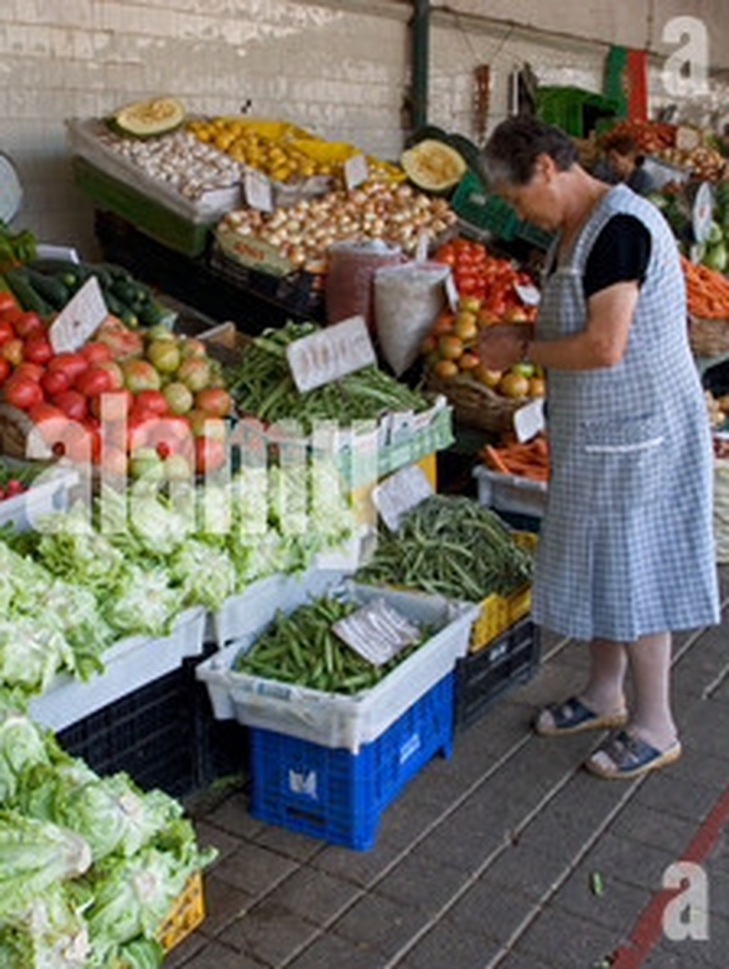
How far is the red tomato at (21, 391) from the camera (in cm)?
418.4
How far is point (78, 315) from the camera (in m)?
4.54
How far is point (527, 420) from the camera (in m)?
5.28
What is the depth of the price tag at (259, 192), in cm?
677.7
